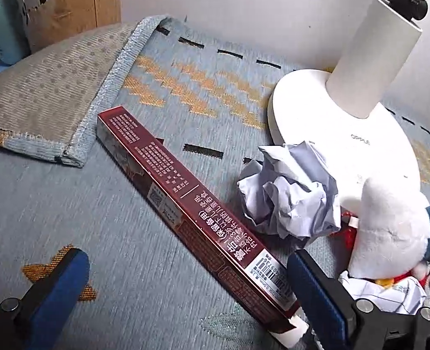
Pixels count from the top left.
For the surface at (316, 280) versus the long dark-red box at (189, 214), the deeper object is the long dark-red box at (189, 214).
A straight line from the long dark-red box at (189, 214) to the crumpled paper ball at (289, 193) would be 5 cm long.
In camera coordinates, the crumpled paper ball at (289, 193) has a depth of 11 cm.
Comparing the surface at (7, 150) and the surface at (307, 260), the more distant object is the surface at (7, 150).
